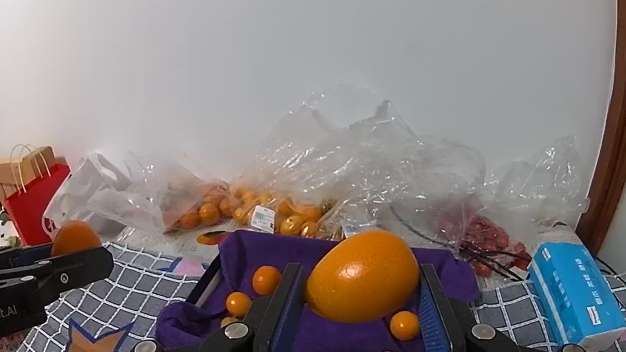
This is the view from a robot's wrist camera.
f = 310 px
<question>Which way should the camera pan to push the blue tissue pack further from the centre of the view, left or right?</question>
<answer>Left</answer>
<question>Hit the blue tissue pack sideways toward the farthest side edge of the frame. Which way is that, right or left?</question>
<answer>Left</answer>
